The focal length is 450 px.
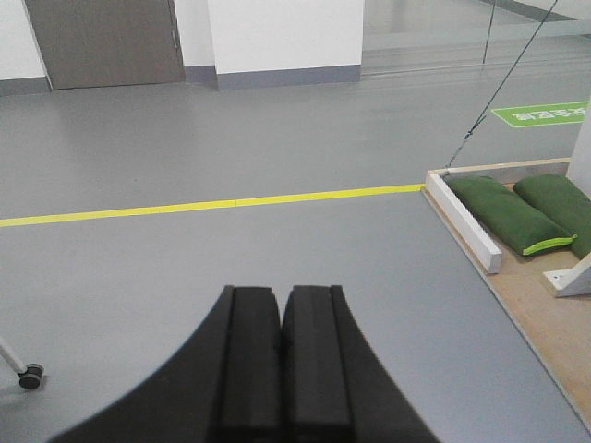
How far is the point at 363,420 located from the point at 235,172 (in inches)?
78.14

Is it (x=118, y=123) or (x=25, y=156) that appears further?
(x=118, y=123)

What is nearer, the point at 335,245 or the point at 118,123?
the point at 335,245

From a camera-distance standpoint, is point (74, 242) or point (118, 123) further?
point (118, 123)

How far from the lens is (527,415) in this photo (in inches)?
39.91

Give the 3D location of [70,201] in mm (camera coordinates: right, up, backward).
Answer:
(-881, 0, -1900)

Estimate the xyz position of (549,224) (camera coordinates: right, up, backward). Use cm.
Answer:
(82.5, -7.2, -143.5)

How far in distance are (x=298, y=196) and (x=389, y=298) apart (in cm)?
64.7

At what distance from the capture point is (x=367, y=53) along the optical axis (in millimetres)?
3175

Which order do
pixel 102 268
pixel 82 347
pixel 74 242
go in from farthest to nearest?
pixel 74 242, pixel 102 268, pixel 82 347

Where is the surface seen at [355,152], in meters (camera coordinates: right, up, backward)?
(0.331, 0.229, -2.143)

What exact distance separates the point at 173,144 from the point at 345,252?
1206 mm

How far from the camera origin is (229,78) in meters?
2.971

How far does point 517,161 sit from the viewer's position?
2.037 m

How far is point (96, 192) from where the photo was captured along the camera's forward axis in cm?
195.8

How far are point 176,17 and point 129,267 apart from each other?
204.3 cm

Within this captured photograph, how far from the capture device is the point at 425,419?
1.019 meters

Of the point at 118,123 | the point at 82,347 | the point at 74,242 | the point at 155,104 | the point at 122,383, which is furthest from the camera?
the point at 155,104

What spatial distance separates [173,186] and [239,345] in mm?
1915

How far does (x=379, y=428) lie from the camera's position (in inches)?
3.31

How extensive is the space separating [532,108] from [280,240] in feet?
5.726

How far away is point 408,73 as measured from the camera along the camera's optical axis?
3.088 m

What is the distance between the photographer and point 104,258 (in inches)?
61.57
